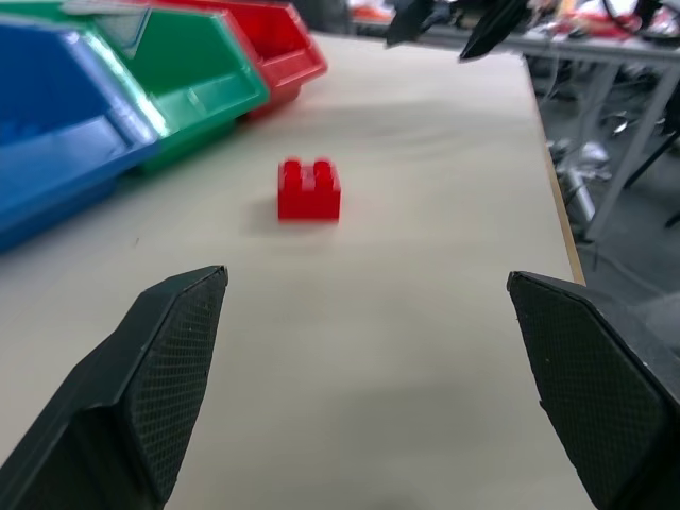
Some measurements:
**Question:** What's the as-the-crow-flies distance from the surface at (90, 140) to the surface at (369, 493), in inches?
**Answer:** About 7.3 in.

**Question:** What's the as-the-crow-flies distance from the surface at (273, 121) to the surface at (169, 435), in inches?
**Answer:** About 12.5 in.

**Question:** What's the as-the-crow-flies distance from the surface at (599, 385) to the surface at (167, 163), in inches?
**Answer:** About 10.2 in.

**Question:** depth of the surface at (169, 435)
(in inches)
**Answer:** It's 2.7 in away.

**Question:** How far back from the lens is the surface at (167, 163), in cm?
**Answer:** It's 26.1 cm away.

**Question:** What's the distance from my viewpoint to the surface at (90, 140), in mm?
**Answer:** Looks like 188 mm.

